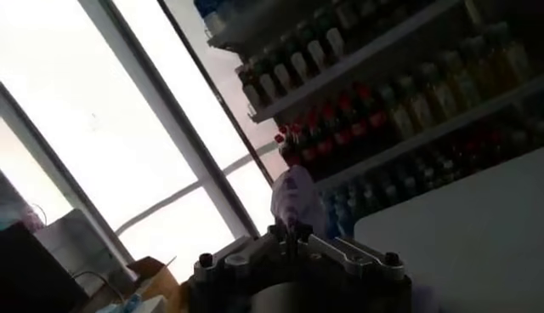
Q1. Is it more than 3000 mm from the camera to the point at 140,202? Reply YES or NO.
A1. NO

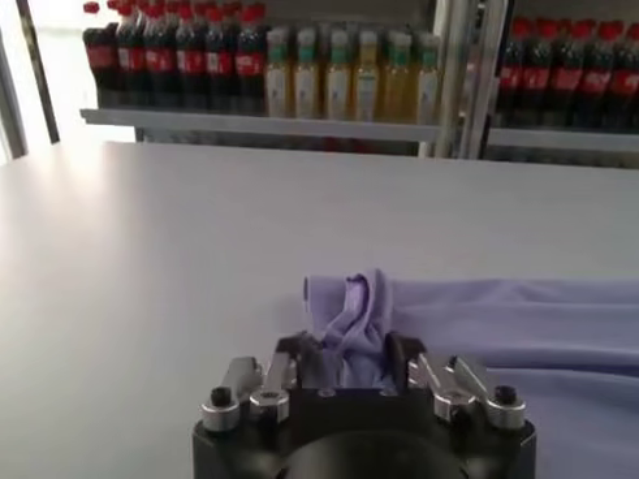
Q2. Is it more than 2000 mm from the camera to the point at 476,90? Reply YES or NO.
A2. NO

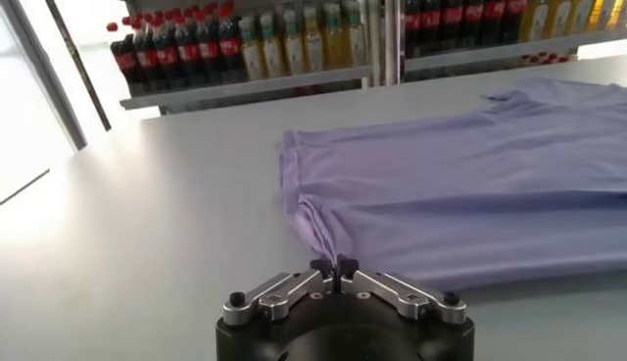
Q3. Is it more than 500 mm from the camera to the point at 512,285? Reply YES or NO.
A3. NO

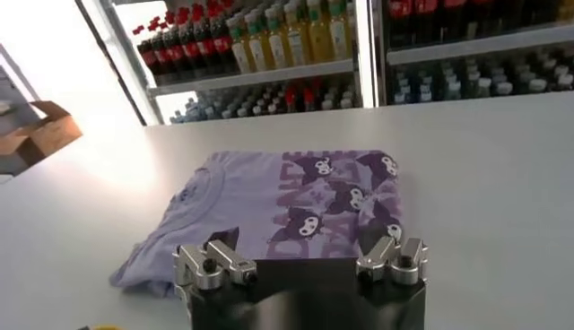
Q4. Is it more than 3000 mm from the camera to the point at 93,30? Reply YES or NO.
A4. NO

